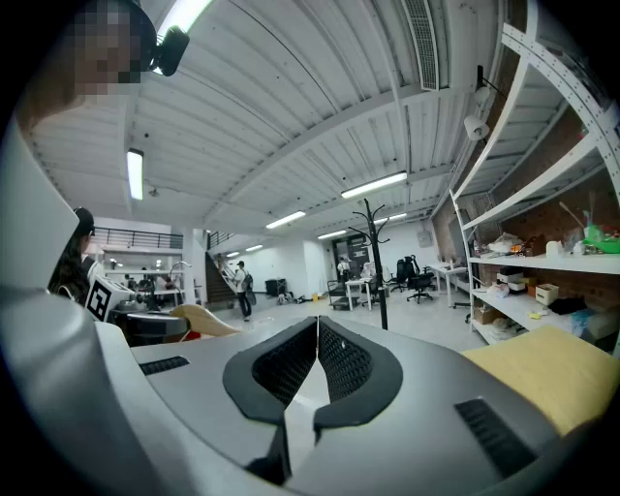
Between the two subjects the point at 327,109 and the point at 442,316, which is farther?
the point at 442,316

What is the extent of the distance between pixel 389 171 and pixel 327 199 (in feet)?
5.257

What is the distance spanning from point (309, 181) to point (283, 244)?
3139mm

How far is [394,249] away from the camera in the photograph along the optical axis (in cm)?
538.1

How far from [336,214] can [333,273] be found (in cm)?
236.6

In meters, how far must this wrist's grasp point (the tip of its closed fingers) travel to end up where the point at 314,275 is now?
5.373

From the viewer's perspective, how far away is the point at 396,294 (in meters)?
4.371

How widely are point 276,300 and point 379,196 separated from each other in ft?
16.490

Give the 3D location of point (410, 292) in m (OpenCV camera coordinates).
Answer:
(3.094, 1.515, 4.178)

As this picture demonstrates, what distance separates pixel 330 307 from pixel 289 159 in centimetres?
384.7

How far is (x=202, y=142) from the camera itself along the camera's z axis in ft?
4.503

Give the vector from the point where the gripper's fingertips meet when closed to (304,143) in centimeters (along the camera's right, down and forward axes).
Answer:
(-12.8, -130.2, 146.2)

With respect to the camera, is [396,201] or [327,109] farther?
[396,201]

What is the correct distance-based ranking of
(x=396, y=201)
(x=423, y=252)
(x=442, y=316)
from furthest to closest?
(x=423, y=252), (x=396, y=201), (x=442, y=316)

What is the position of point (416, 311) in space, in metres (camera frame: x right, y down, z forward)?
(2.157, 1.412, 2.623)

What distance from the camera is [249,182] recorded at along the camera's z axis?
7.148 ft

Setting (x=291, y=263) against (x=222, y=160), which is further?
(x=291, y=263)

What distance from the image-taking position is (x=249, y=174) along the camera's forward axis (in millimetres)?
2189

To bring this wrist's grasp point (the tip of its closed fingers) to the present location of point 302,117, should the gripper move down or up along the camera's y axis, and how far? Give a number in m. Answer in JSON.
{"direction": "up", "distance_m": 1.548}

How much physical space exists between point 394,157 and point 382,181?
530 millimetres

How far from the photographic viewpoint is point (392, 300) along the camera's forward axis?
3770 mm

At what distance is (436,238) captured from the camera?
4638 mm

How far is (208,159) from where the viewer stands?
66.04 inches

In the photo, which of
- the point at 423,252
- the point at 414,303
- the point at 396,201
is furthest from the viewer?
the point at 423,252

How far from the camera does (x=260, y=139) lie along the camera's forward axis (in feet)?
5.244

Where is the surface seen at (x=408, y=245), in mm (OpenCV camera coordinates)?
(3612, -12, 5144)

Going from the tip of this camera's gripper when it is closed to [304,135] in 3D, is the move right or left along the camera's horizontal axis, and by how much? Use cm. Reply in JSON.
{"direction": "left", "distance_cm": 13.2}
